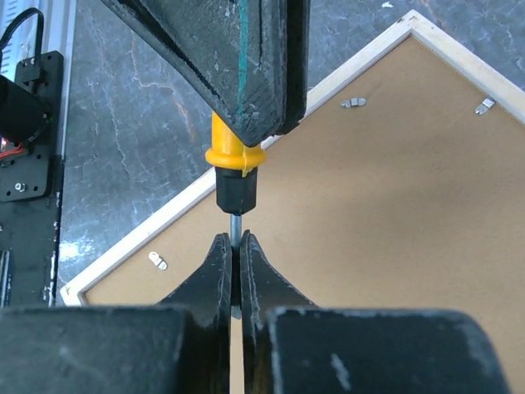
1. Should you shift left or right to be lined up with the small metal clip @ <486, 104>?
right
2. Robot, how far forward along the tool axis is the small metal clip @ <486, 104> from your fingertips? No need to be exact.
about 169 mm
